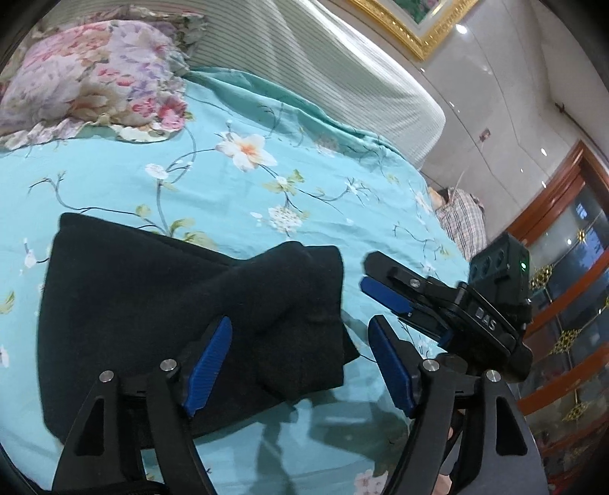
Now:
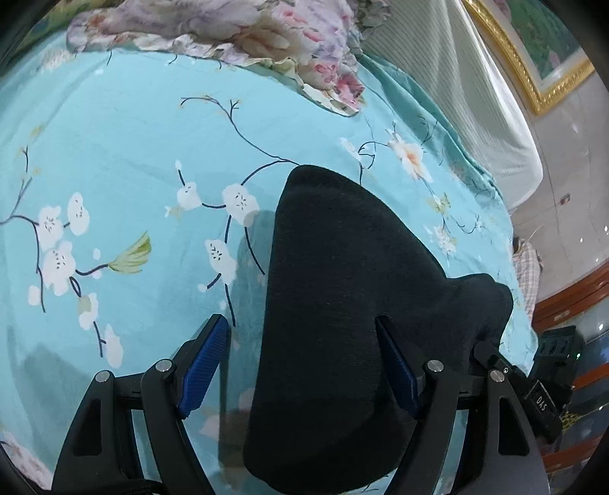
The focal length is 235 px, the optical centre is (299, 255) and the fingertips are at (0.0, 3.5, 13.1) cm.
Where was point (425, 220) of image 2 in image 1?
[254, 206]
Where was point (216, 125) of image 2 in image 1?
[48, 199]
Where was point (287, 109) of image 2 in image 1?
[99, 160]
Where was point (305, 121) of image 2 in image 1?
[112, 164]
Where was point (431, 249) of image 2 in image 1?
[251, 235]
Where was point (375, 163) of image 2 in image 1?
[186, 173]
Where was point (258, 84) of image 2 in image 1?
[82, 148]
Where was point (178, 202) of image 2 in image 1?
[25, 264]
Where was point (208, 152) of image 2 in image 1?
[40, 223]
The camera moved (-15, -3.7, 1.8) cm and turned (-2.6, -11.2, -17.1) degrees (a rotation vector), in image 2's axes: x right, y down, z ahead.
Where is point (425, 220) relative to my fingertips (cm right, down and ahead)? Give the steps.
Same point in image 1: (254, 206)
Lens distortion: too large to triangulate
Estimated depth ≈ 28.5 cm
Right of the camera ≈ 17.2 cm
Down from the camera ≈ -4.8 cm
From the fingertips = (right, down, depth) - fingertips = (17.2, -4.8, 28.5) - (0.0, 3.5, 13.1) = (17.2, -8.3, 15.4) cm
Between the fingers? no
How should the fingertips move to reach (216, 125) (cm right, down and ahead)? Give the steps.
Same point in image 1: (48, 199)
Lens distortion: too large to triangulate
Estimated depth ≈ 16.2 cm
Right of the camera ≈ -6.8 cm
Down from the camera ≈ -10.6 cm
From the fingertips = (right, down, depth) - fingertips = (-6.8, -10.6, 16.2) - (0.0, 3.5, 13.1) = (-6.8, -14.1, 3.1) cm
Between the fingers? no
